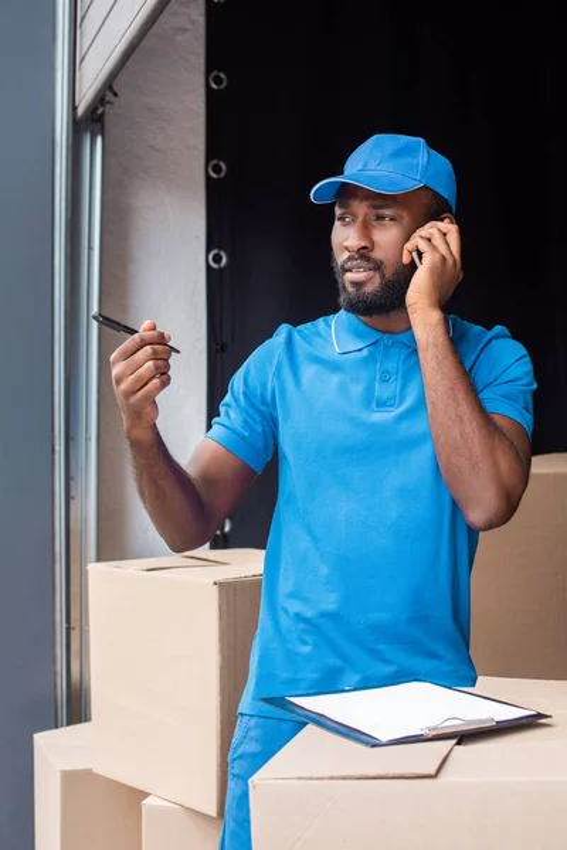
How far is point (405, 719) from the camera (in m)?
0.987
